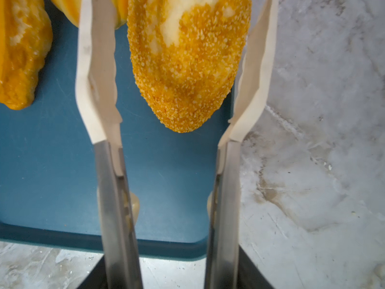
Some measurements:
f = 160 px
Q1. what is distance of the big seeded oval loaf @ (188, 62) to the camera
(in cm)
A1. 11.2

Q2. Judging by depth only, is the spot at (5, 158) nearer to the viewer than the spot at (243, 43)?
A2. No.

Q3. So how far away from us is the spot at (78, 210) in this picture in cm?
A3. 16.0

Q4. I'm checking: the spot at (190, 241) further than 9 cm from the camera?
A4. Yes.

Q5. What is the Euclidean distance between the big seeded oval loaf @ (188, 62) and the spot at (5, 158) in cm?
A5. 21.5

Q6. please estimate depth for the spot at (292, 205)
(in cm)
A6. 17.6

